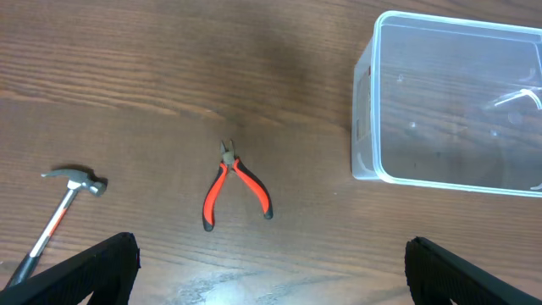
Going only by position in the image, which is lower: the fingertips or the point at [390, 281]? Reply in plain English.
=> The point at [390, 281] is lower in the image.
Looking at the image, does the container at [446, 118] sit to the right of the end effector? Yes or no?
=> yes
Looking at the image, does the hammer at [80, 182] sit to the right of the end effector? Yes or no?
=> no
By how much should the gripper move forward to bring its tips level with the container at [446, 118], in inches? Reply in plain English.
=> Moving straight along its axis, the tool tip reaches the level of the container at [446, 118] after 11.6in.
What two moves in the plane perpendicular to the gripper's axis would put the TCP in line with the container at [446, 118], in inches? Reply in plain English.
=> The in-plane displacement from the gripper axis to the container at [446, 118] amounts to 9.6in right and 2.1in down.
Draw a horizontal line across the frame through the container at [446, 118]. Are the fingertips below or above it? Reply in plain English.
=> In the frame, the fingertips are below the container at [446, 118].
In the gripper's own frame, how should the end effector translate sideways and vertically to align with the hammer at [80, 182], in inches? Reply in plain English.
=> The alignment correction needed for the hammer at [80, 182] in the gripper frame is 8.7in left and 3.8in down.
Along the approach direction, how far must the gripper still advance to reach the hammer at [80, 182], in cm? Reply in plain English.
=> Along the tool axis, the hammer at [80, 182] sits beyond the tool tip by 19.5cm.
